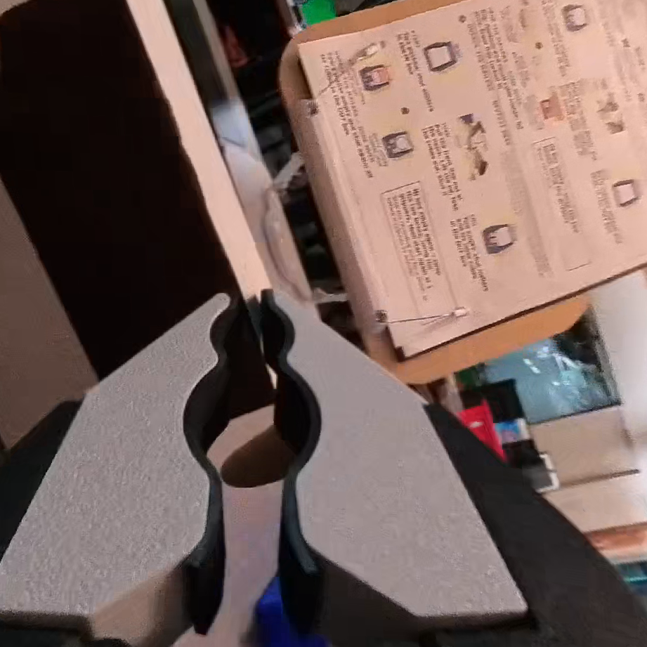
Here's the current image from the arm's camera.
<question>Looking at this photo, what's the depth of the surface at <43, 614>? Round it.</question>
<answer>6 cm</answer>
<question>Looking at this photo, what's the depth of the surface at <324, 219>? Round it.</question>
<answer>52 cm</answer>
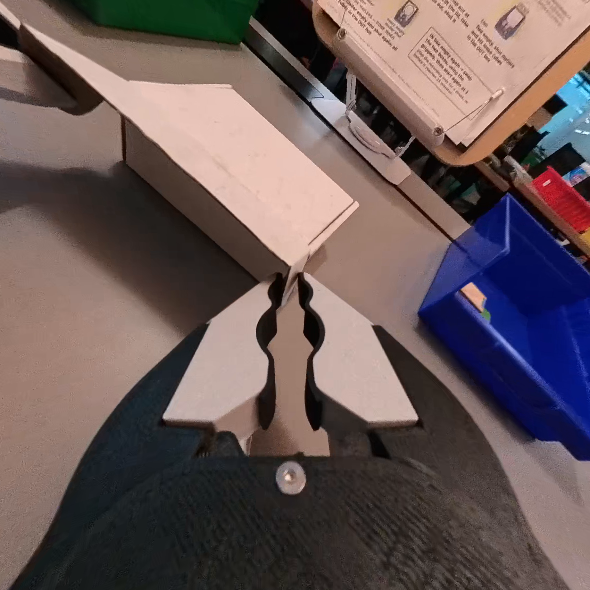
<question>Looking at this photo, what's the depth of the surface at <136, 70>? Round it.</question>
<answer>26 cm</answer>
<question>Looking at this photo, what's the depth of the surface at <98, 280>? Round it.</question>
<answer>14 cm</answer>
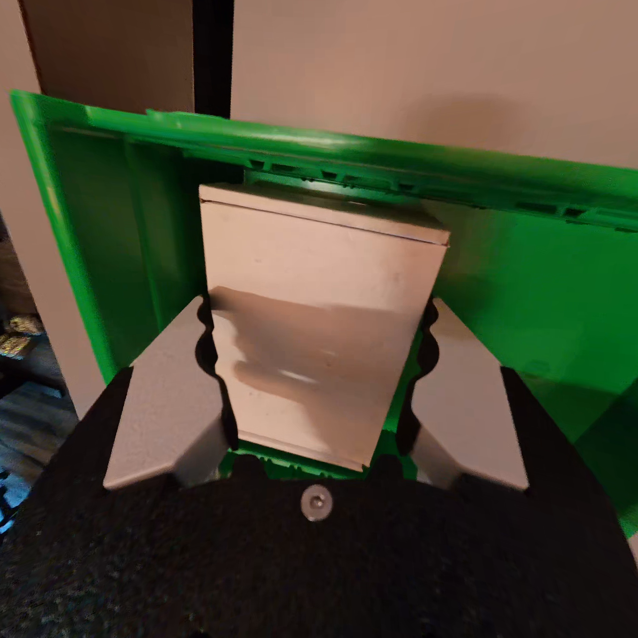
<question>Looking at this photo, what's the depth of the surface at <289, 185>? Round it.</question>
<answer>15 cm</answer>
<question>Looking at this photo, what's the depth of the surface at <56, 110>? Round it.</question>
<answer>7 cm</answer>
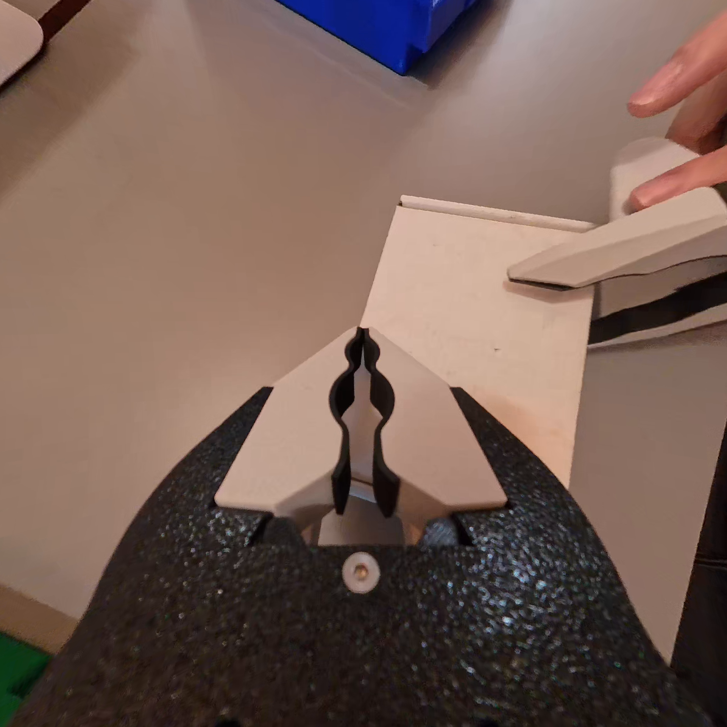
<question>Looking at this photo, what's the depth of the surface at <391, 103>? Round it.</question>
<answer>25 cm</answer>
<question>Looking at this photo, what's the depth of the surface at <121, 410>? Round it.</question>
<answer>19 cm</answer>
